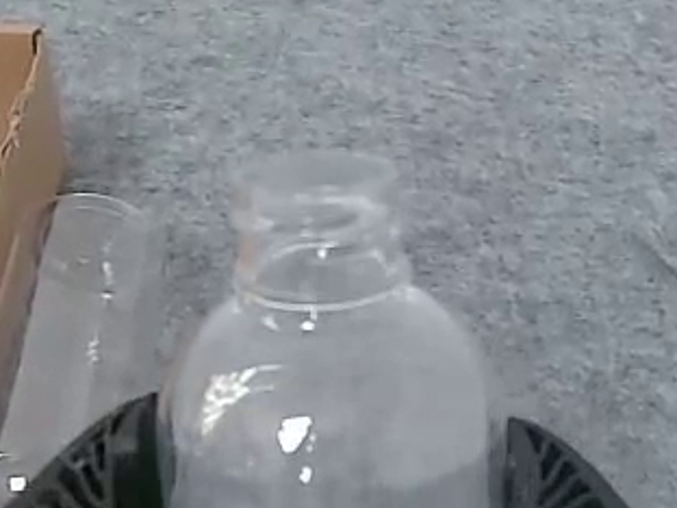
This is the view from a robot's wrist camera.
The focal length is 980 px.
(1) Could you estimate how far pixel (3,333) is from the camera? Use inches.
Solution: 10.2in
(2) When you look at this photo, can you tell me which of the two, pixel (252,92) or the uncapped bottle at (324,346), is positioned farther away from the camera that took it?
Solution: pixel (252,92)
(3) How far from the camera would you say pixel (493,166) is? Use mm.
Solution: 358mm
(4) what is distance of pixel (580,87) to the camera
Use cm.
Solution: 39.8cm
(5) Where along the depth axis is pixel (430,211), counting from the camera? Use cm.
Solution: 33.8cm
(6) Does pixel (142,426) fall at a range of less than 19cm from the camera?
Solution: yes
